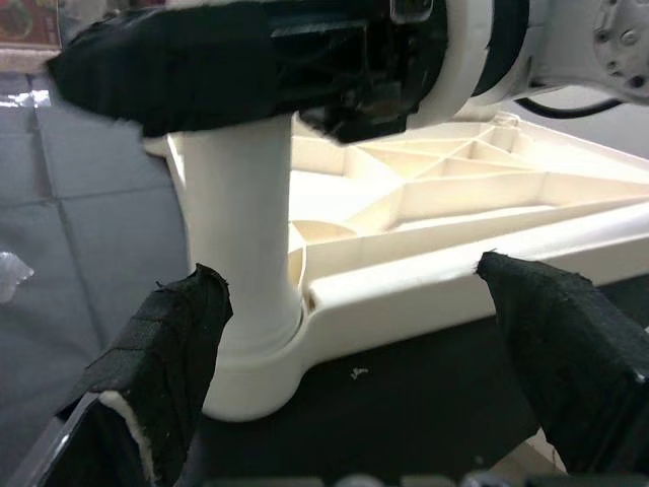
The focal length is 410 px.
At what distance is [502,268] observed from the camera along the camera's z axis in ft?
0.32

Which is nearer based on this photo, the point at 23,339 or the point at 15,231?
the point at 23,339

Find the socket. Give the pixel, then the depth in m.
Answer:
(254, 365), 0.160 m

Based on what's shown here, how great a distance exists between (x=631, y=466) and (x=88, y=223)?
0.33 meters

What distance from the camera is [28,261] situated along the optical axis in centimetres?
25.5

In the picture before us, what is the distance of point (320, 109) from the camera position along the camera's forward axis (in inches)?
4.64

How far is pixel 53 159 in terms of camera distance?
1.297 ft

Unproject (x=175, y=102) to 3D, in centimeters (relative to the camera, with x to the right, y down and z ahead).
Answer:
(-3.1, -3.0, 8.5)

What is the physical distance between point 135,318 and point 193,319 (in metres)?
0.01

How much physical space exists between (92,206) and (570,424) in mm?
350

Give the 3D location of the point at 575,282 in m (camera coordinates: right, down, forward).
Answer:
(0.048, 0.007, 0.078)

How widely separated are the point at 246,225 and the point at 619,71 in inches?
5.23

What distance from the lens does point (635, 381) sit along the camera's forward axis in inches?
2.40

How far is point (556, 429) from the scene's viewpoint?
2.91 inches

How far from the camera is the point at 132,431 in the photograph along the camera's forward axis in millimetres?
61

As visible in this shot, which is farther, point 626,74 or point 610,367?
point 626,74

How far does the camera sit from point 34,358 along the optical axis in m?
0.19
